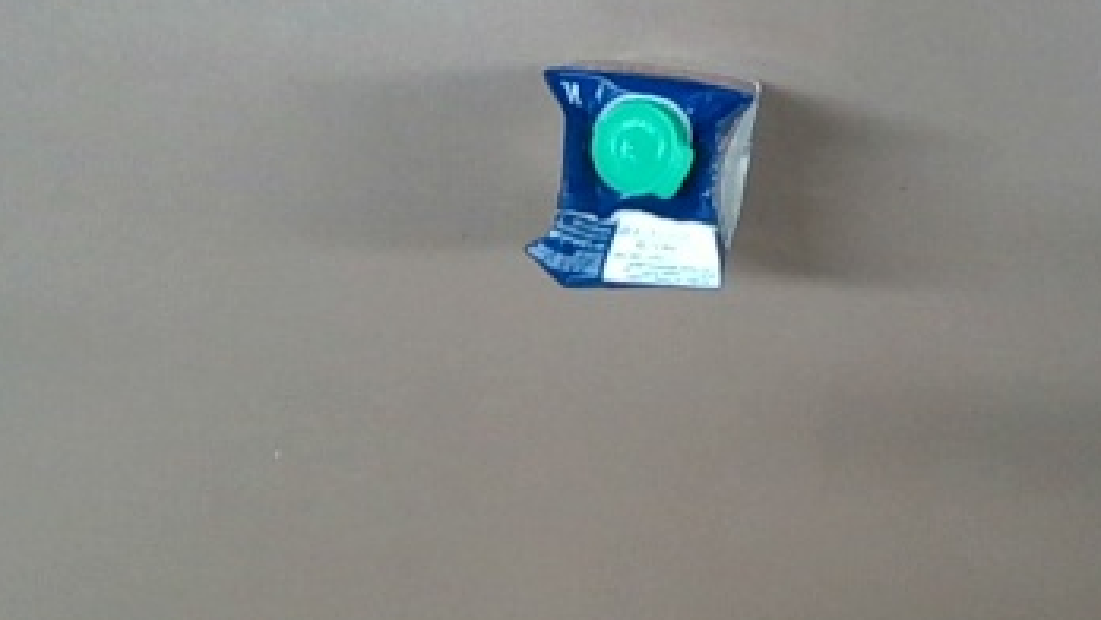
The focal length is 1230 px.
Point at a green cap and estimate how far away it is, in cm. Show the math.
Location: (643, 137)
Edge pixels: (593, 147), (691, 147)
Size in pixels = 691 - 593 = 98 px
Physical size ≈ 3.2 cm
Distance = focal length * physical size / size in pixels = 1230 * 3.2 / 98 = 40.2 cm
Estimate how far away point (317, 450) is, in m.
0.636
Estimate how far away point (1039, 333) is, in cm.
59.5
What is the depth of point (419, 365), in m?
0.624
